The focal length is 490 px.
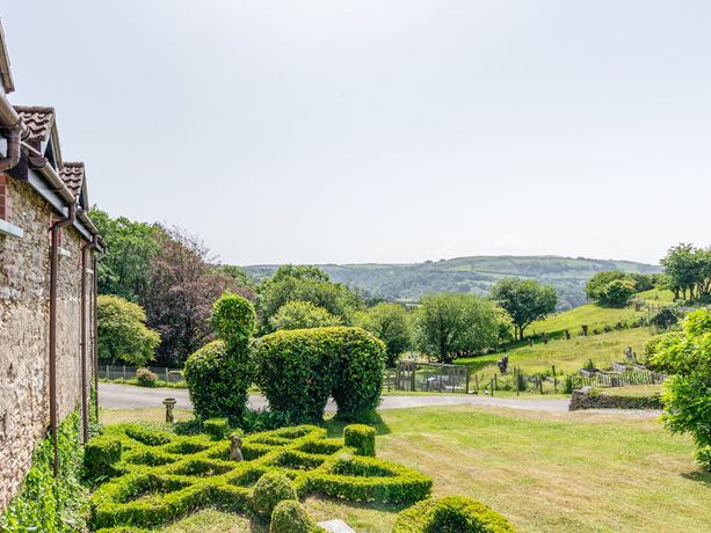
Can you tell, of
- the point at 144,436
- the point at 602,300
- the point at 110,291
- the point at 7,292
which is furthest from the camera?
the point at 602,300

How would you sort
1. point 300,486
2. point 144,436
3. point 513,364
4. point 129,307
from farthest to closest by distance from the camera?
point 513,364 → point 129,307 → point 144,436 → point 300,486

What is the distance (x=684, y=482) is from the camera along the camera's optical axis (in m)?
12.3

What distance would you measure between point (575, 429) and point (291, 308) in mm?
18332

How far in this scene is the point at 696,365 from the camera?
1309cm

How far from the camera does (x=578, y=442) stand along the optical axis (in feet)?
54.6

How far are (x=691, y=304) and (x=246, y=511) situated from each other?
64.8 m

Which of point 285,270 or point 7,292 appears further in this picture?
point 285,270

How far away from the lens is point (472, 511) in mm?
8242

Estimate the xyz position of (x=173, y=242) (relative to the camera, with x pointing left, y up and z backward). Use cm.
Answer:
(1488, 194, -3841)

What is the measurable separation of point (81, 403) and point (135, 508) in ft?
13.9

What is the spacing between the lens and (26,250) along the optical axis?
6291 millimetres

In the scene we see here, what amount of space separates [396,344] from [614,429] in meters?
34.2

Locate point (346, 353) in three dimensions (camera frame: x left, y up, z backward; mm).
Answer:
(393, -3168, -17708)

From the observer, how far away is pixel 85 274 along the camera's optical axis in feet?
39.9

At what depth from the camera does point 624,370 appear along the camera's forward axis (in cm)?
3597

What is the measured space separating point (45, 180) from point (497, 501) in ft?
34.2

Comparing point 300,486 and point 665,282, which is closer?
point 300,486

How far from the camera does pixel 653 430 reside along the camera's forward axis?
18053 millimetres

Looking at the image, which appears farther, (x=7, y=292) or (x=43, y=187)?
(x=43, y=187)

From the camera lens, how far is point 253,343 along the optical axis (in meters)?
17.0

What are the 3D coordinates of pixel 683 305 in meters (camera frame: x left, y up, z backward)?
(-37.24, -4.45, -60.03)

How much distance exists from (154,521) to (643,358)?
114ft
